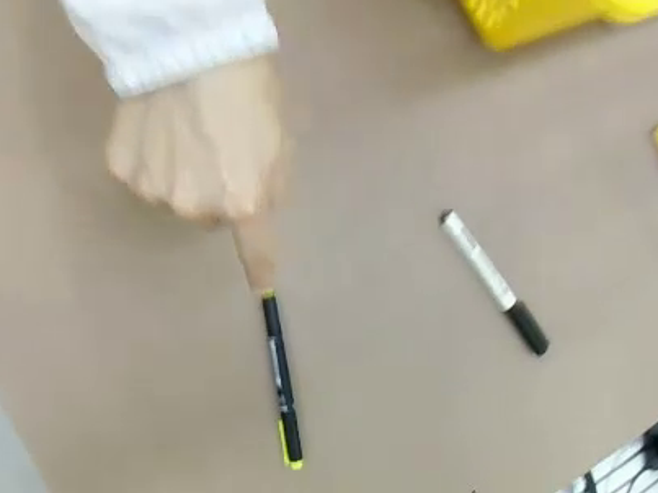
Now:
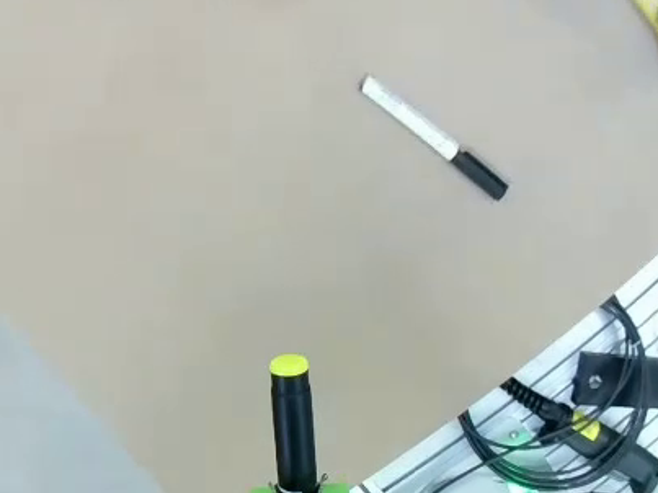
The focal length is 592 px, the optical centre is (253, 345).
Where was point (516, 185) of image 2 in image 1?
[554, 347]
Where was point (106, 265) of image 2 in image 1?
[127, 334]
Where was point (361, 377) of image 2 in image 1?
out of view
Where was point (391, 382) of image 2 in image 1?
out of view
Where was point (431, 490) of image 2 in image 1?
out of view
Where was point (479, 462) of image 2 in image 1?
out of view
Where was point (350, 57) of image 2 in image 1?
[441, 186]
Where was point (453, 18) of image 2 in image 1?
[539, 174]
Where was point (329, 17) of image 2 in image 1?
[432, 138]
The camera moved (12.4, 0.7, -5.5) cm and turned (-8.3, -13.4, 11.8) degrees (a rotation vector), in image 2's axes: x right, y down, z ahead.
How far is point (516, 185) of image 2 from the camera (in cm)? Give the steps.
Match in image 1: (554, 347)
Lens distortion: too large to triangulate
Depth by eye ≈ 42.1 cm
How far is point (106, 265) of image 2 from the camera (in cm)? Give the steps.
Match in image 1: (127, 334)
Lens distortion: small
Without the rotation = (127, 334) rotated by (8.3, 13.4, -11.8) degrees = (258, 261)
Parallax in x = 258 - 106 = 152 px
Pixels from centre = 258 - 253 = 5 px
Depth = (focal length × move right - pixels from centre × move ahead) / parallax = (592 × 12.4 - 5 × (-5.5)) / 152 = (7340.8 - (-27.5)) / 152 = 7368.3 / 152 = 48.5 cm
